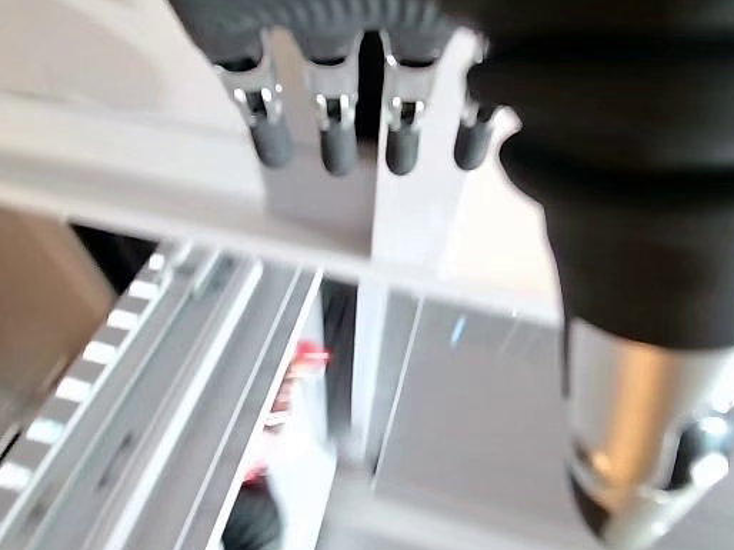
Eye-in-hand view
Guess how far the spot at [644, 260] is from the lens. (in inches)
2.1

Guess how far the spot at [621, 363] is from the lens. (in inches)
2.5

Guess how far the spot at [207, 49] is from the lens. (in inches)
3.9

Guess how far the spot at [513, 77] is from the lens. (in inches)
2.2

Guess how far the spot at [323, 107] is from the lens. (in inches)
6.2

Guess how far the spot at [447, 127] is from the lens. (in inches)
7.2

